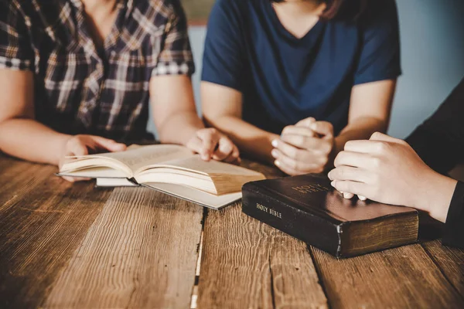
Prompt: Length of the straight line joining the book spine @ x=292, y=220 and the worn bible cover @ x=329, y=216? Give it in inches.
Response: 2.0

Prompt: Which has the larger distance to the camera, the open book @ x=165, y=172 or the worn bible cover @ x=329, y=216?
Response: open book

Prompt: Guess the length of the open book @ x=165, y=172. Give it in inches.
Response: 10.6

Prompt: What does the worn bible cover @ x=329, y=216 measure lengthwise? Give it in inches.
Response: 8.1

